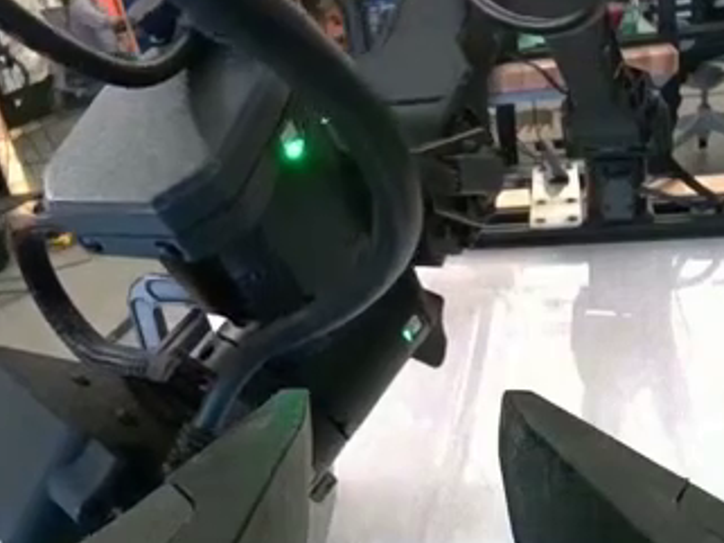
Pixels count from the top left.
- camera-to-spot at column 716, row 472 distance: 403 mm.
- camera-to-spot at column 488, row 422 distance: 480 mm.
- camera-to-spot at column 179, row 246 distance: 173 mm.
